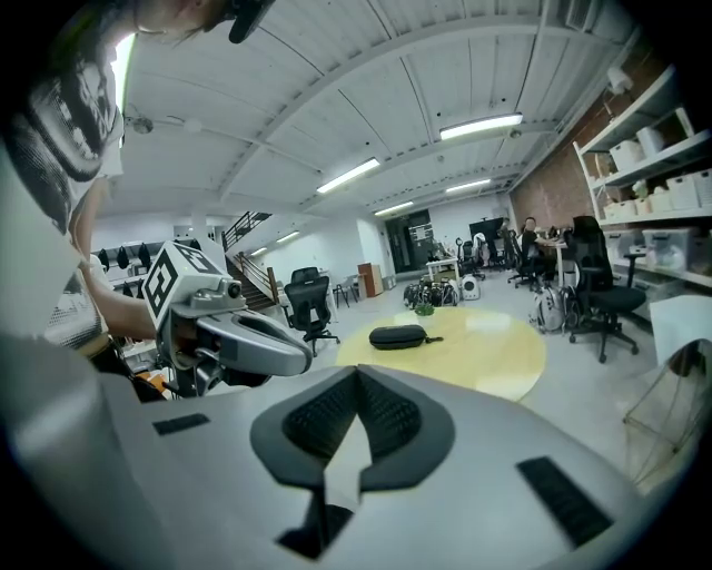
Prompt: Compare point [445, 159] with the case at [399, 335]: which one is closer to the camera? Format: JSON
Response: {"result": "case at [399, 335]"}

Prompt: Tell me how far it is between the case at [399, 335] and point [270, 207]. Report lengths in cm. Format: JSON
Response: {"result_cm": 394.6}

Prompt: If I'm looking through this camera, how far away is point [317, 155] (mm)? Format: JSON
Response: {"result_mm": 2283}

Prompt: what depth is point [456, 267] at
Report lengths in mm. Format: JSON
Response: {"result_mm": 2778}

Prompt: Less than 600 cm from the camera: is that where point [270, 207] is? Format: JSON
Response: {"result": true}

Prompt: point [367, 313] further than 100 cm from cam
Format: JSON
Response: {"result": true}

